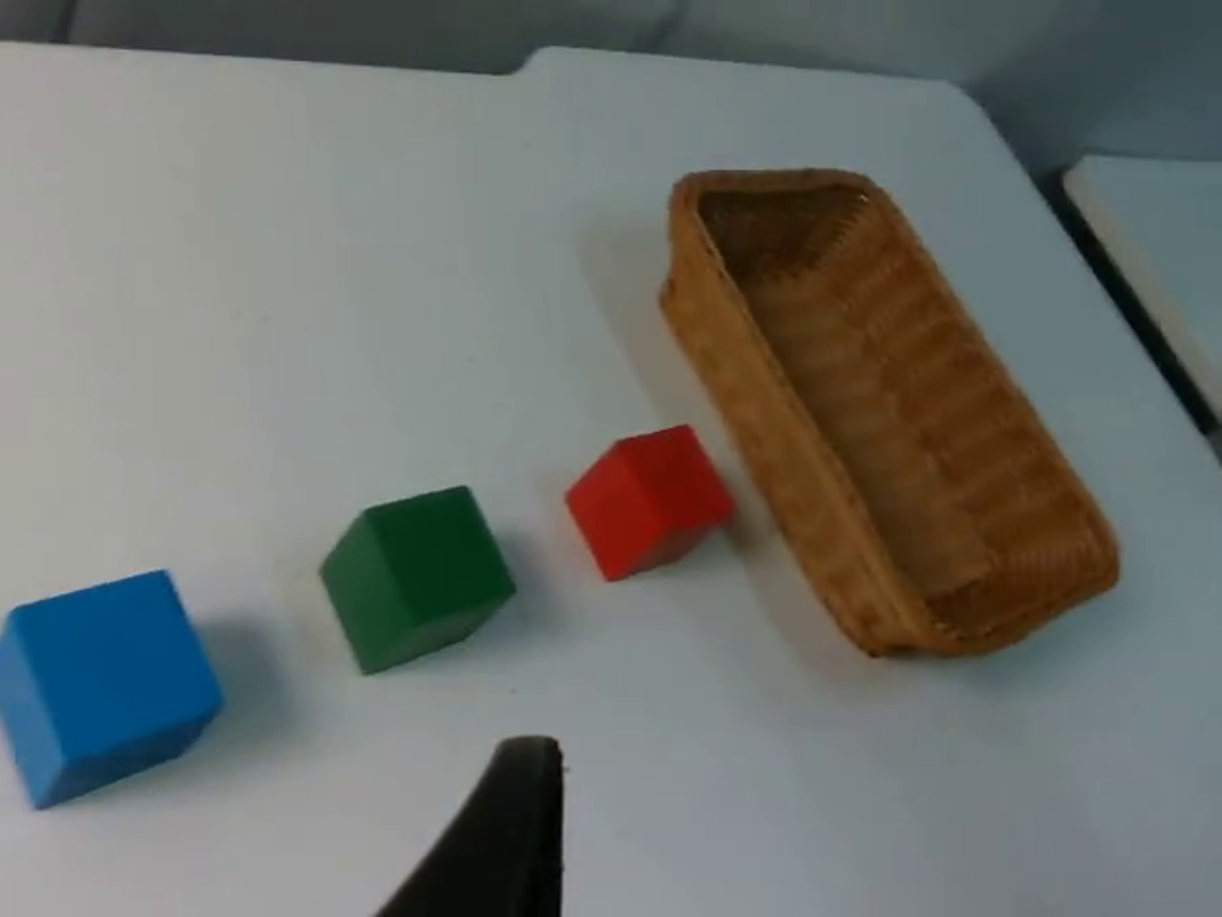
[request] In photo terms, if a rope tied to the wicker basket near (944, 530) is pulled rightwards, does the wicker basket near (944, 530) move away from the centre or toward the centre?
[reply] Away from the centre
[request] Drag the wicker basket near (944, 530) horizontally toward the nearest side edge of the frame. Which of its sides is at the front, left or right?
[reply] Right
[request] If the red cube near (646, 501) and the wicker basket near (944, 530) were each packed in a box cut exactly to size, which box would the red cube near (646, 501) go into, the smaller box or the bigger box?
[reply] The smaller box
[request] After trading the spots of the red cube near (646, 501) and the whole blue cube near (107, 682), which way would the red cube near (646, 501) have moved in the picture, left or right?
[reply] Left
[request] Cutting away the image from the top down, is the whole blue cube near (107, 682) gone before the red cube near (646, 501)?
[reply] No
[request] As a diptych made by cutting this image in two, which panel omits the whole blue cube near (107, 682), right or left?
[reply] Right
